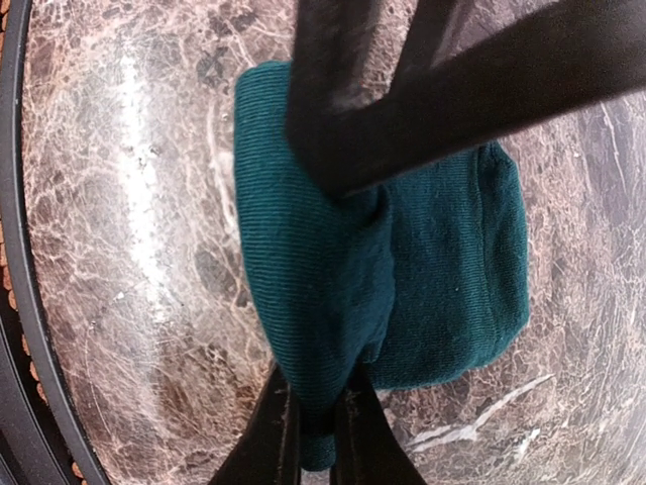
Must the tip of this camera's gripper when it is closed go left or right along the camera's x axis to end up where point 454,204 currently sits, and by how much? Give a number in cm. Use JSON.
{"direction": "right", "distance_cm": 4.2}

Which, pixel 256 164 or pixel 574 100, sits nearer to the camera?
pixel 574 100

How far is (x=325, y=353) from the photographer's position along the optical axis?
0.063 metres

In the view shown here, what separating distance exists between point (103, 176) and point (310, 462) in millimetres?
90

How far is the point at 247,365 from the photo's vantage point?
9.4cm

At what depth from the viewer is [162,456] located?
0.297 feet

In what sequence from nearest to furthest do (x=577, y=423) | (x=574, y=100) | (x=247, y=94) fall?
(x=574, y=100), (x=247, y=94), (x=577, y=423)

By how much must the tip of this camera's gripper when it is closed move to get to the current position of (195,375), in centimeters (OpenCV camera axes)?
(-3.5, 0.8, 1.0)

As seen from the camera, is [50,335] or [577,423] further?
[577,423]

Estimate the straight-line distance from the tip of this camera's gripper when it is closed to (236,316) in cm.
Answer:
2.7

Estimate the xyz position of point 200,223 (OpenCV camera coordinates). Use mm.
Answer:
(-30, -5, 88)

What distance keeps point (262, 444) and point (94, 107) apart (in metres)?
0.093

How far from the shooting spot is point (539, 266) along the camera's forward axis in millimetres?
111

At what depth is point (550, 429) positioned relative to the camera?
0.408 ft

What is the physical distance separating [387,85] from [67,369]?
0.130m

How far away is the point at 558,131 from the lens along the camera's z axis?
10.9 cm

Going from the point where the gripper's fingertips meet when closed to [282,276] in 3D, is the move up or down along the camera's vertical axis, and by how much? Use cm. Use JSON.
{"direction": "up", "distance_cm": 2.4}

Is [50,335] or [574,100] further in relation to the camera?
[50,335]

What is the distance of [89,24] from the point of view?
75 mm

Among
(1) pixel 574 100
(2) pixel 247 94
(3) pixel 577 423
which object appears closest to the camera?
(1) pixel 574 100

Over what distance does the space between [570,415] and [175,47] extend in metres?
0.226

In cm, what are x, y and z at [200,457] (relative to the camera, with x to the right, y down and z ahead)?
(-3.6, 6.9, 9.3)

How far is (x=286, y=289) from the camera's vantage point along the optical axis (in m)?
0.063

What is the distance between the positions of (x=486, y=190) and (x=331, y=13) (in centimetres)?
8.1

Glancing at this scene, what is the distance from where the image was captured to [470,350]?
0.100 meters

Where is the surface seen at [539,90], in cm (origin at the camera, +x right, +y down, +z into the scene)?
(2.3, -1.6, 2.8)

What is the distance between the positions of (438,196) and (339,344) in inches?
2.21
